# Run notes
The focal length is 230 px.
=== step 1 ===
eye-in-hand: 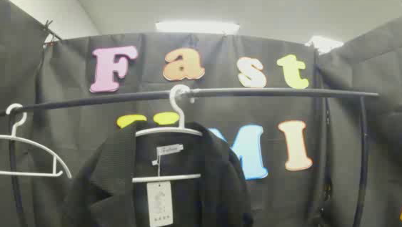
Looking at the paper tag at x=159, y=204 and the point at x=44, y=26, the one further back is the point at x=44, y=26.
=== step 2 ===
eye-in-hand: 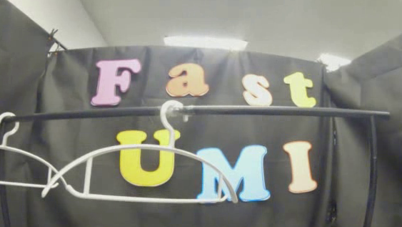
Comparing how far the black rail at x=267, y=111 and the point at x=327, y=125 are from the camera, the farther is the point at x=327, y=125.
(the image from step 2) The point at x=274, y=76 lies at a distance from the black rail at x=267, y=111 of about 3.3 ft.
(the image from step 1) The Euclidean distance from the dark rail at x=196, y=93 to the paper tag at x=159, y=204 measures 0.9 ft.
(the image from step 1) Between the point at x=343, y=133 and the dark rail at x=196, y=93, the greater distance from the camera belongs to the point at x=343, y=133.
